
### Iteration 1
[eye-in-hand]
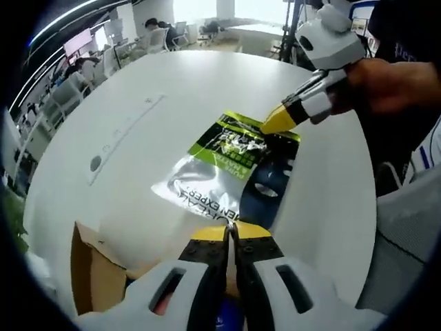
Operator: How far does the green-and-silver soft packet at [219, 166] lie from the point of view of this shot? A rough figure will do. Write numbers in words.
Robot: one hundred fifty-eight millimetres
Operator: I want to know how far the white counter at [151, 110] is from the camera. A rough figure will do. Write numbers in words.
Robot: three hundred eight millimetres
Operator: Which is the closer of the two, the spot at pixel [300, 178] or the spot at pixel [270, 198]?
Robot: the spot at pixel [270, 198]

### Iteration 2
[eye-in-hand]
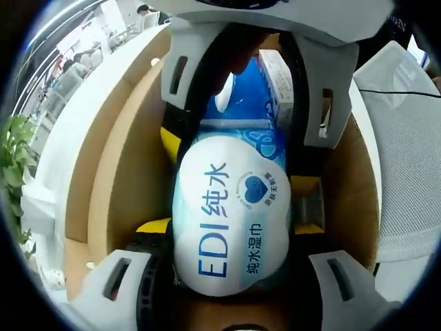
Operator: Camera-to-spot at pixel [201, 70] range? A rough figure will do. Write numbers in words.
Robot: sixty-eight millimetres
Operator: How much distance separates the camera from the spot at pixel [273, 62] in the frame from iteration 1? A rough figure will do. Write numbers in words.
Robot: four hundred eighty-seven millimetres
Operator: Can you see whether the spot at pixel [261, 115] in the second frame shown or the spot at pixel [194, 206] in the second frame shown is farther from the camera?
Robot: the spot at pixel [261, 115] in the second frame shown

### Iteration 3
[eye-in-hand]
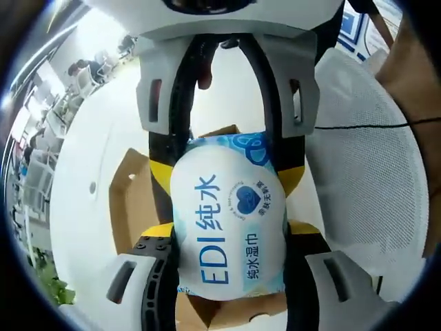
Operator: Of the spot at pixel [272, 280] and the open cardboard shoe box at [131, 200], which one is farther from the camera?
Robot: the open cardboard shoe box at [131, 200]
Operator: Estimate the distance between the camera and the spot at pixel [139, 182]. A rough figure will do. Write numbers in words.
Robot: two hundred twenty-four millimetres
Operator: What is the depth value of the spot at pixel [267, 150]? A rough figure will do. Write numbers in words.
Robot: eighty-five millimetres
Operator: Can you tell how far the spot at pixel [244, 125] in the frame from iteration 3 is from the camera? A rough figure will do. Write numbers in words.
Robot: three hundred twenty-nine millimetres
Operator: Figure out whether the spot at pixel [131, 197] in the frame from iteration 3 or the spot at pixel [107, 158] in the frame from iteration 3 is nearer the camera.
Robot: the spot at pixel [131, 197] in the frame from iteration 3

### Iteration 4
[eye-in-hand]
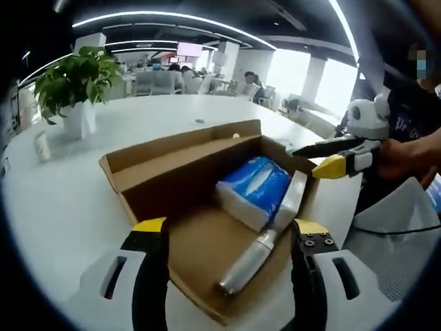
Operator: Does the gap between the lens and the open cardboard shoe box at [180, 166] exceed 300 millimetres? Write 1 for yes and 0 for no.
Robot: 0
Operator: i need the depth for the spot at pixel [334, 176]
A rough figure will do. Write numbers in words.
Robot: one hundred forty-one millimetres

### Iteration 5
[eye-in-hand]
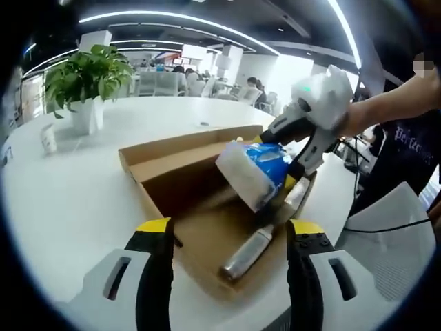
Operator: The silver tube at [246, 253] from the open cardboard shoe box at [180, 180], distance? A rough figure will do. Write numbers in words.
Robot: one hundred thirty-five millimetres
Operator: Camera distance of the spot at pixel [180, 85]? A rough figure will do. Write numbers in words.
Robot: two thousand one hundred sixty-five millimetres
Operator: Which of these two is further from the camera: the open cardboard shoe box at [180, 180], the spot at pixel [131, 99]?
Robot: the spot at pixel [131, 99]
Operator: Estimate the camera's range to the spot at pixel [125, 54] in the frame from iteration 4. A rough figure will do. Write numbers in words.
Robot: three thousand six hundred seventy-one millimetres
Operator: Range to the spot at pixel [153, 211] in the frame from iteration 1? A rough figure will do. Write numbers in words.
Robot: one hundred eighty-three millimetres
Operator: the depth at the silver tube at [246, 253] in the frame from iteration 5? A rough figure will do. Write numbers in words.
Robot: one hundred sixty-two millimetres
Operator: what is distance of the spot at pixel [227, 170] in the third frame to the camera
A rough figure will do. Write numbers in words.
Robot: eighty-two millimetres
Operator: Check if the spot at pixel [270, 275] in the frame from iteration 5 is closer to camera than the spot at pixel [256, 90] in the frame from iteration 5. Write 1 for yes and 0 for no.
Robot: 1
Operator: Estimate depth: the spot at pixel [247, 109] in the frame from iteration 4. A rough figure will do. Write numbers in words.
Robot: nine hundred five millimetres
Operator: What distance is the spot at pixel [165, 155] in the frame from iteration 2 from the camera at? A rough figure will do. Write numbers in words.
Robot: one hundred eighteen millimetres
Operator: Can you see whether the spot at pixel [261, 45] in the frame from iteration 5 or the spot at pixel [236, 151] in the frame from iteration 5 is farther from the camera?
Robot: the spot at pixel [261, 45] in the frame from iteration 5
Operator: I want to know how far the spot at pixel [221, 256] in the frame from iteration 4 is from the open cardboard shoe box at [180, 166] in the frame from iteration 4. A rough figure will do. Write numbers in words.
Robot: one hundred thirty-one millimetres
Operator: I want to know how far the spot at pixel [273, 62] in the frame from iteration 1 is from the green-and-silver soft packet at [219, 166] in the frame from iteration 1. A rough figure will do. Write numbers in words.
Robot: five hundred sixty-five millimetres
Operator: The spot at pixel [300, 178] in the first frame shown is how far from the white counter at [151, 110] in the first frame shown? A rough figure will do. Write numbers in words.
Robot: three hundred fifty millimetres
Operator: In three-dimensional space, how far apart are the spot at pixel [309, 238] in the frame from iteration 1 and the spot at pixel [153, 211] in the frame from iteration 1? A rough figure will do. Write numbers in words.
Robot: two hundred twenty-seven millimetres
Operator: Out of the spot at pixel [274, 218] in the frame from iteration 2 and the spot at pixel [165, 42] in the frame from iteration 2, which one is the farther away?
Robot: the spot at pixel [165, 42] in the frame from iteration 2
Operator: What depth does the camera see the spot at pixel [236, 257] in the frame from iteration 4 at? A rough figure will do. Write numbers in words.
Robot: one hundred sixty-seven millimetres
